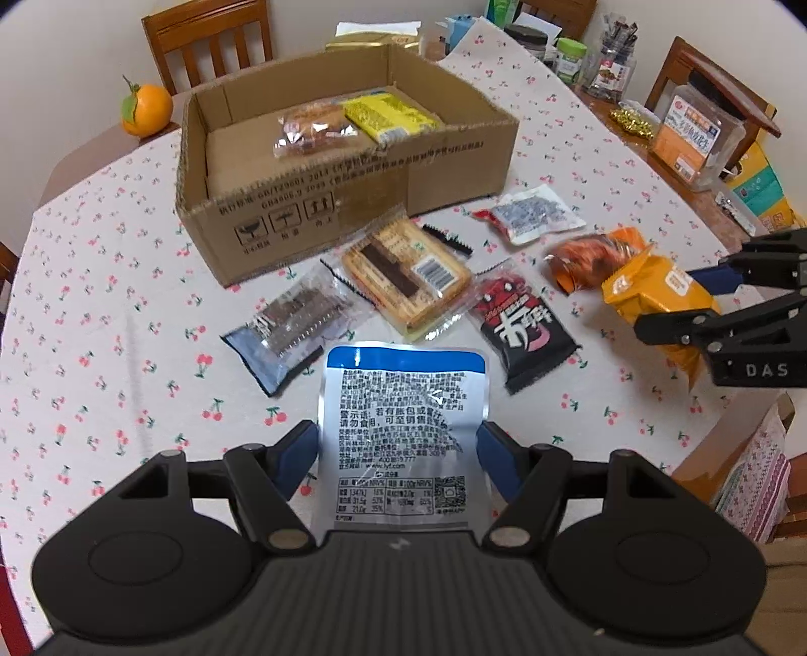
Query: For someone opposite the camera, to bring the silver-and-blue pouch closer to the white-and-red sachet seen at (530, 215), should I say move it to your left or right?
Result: Left.
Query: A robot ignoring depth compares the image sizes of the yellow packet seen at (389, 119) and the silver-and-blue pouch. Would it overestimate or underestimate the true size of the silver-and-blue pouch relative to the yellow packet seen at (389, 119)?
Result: Overestimate.
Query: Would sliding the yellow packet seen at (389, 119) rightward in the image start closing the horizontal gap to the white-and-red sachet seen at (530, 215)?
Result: Yes.
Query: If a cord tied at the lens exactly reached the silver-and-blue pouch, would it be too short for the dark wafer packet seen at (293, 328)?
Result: Yes.
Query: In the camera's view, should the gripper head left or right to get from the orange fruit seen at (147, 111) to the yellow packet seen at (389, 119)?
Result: Right.
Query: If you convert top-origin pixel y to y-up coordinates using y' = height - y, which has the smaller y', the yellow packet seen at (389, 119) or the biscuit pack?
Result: The biscuit pack.
